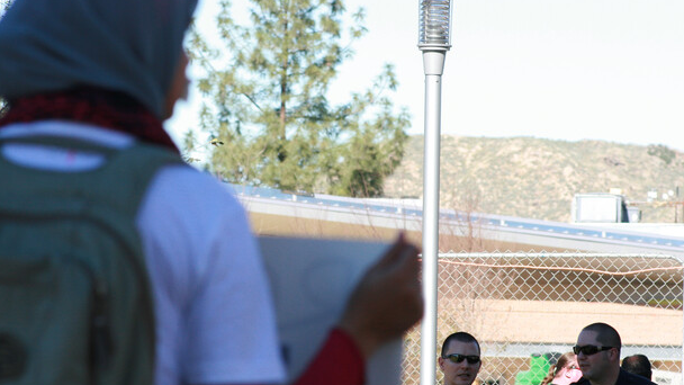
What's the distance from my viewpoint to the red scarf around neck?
2.05 m.
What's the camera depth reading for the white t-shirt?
1.99 m.
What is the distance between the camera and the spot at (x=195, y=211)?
1.99 m.
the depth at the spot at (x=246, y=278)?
2.01 m.
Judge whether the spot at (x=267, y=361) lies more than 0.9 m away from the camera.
Yep.
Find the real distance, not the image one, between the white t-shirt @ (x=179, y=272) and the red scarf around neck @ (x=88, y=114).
0.22 m.
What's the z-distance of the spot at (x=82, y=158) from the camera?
2.00 m.
